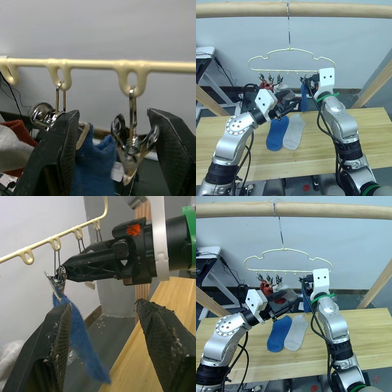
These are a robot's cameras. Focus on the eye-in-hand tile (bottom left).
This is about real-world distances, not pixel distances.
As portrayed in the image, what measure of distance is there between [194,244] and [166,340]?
0.089 meters

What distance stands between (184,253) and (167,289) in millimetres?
394

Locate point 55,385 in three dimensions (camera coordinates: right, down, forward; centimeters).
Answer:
(-1.7, 3.8, 6.6)

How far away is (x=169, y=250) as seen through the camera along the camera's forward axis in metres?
0.130

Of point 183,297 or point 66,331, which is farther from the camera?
point 183,297

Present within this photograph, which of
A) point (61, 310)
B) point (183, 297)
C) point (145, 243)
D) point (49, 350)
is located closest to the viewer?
point (49, 350)

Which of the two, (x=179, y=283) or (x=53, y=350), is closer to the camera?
(x=53, y=350)

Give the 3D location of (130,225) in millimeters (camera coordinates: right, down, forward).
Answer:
(27, -56, 133)

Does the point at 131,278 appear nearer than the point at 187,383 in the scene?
No

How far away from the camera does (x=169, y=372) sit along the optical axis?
0.220 ft

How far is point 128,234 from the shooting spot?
0.135 meters

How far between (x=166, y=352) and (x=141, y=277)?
0.293ft

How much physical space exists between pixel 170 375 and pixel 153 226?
105mm

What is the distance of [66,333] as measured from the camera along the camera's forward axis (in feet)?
0.272

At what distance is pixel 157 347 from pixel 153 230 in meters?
0.092

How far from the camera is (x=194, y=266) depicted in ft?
0.437

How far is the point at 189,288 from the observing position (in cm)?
47.7

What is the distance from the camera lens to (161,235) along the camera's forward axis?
12.6cm

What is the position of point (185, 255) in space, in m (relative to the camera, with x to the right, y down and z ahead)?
(0.069, -0.031, 0.129)

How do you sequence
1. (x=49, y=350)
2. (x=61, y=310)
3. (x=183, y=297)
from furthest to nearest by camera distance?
1. (x=183, y=297)
2. (x=61, y=310)
3. (x=49, y=350)

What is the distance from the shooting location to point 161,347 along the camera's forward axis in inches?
2.85

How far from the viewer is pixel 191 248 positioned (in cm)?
12.4

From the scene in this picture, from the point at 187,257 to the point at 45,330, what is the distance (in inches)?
4.70
